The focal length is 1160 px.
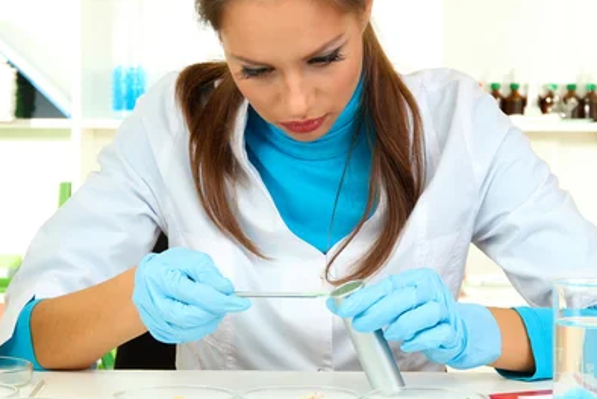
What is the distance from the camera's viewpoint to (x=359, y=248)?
1.71m

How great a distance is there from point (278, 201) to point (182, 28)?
168 cm

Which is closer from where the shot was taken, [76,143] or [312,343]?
[312,343]

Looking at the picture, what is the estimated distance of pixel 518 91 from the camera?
3.35m

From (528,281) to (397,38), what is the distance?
168 cm

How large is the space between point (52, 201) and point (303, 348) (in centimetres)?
186

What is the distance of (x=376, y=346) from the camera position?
133cm

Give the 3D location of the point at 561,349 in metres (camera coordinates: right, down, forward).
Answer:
(0.25, 0.14, 1.10)

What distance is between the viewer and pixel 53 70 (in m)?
3.38

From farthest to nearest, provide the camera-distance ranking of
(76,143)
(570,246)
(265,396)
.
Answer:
(76,143), (570,246), (265,396)

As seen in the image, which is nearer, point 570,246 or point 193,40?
point 570,246

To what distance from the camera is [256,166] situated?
180 cm

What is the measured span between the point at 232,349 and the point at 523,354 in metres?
0.47

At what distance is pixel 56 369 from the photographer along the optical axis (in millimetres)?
1522

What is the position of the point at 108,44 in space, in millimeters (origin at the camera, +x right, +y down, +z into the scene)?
(-551, -448, 3347)

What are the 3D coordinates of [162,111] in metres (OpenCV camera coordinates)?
(-0.21, -0.14, 1.82)

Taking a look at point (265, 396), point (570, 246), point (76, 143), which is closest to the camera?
point (265, 396)

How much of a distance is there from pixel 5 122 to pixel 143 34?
488 millimetres

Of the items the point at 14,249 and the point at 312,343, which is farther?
the point at 14,249

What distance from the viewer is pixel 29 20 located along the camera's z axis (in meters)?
3.37

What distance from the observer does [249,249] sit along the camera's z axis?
171 centimetres

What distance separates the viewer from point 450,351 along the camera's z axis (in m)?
1.40

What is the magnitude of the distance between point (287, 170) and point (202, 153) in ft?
0.44
